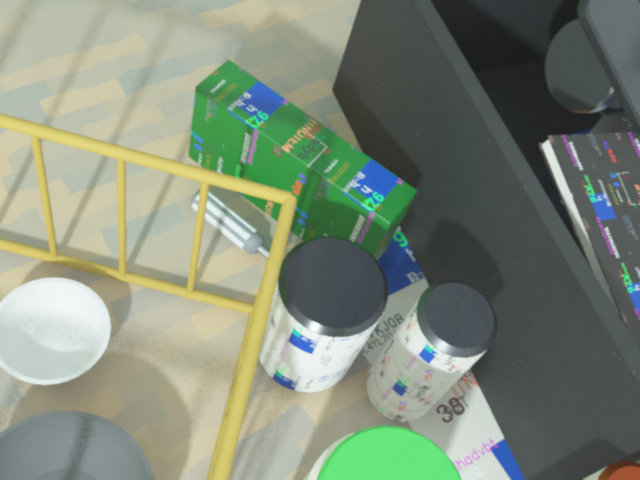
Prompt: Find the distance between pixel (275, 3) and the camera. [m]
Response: 0.794 meters or so.

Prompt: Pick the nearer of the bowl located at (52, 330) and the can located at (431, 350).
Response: The can.

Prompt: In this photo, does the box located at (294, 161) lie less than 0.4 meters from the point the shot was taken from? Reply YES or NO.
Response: NO

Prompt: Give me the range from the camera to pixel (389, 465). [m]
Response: Depth: 0.425 meters.

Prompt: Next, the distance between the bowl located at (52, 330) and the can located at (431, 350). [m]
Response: Around 0.273 meters.

